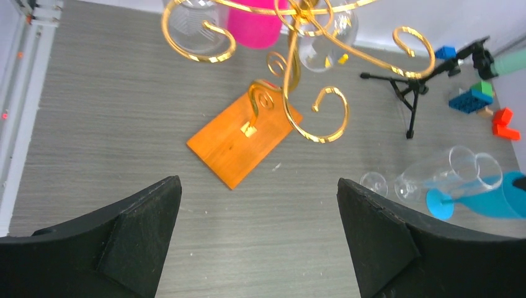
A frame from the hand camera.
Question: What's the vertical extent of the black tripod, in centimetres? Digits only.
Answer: 20.5

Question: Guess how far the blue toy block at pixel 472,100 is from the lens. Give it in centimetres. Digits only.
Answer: 66.5

